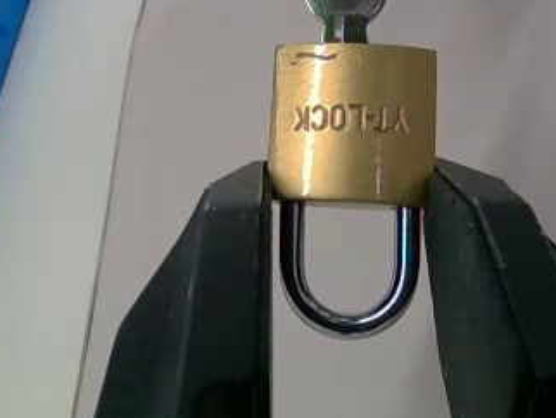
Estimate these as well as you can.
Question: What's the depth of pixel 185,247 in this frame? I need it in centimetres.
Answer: 8.1cm

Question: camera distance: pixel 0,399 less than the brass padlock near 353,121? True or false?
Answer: false

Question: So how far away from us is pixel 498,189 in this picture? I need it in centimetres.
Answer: 8.7cm

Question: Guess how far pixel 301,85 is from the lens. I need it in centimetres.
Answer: 9.9cm

